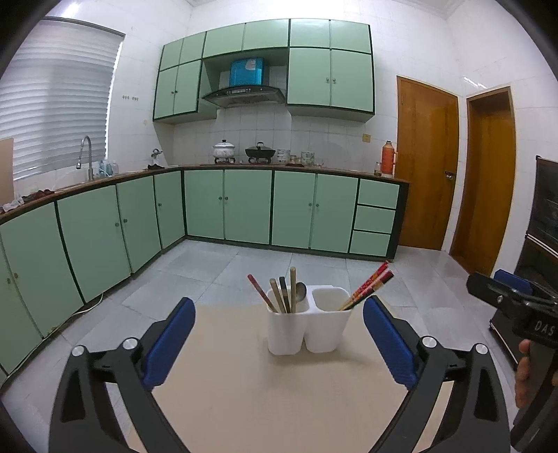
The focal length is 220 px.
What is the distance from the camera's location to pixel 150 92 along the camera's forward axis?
167.6cm

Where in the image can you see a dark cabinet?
(541, 244)

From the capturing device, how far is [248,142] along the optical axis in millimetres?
2235

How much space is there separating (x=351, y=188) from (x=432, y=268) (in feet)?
3.986

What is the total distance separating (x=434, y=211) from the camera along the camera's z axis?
6.834ft

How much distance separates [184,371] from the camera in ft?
1.007

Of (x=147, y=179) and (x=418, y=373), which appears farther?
(x=147, y=179)

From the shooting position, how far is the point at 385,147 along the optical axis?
1.689m

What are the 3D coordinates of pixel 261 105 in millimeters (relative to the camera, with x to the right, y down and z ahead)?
(-199, -1467, 2065)

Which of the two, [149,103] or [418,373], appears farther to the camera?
[149,103]

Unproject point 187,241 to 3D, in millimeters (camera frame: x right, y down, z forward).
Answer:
(-978, 53, 2144)

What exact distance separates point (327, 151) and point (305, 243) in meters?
1.024

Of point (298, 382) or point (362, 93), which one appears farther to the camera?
point (362, 93)

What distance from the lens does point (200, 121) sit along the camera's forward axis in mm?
2237

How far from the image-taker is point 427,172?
1949mm

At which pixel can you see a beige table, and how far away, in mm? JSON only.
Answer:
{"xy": [279, 394], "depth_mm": 288}

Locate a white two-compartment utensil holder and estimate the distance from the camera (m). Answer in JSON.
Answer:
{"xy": [307, 322], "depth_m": 0.341}

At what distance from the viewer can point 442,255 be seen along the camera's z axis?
2056mm

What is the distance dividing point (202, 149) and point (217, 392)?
2.604 metres

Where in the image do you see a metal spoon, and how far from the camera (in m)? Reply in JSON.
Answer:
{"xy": [301, 292], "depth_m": 0.379}

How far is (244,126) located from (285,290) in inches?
92.73
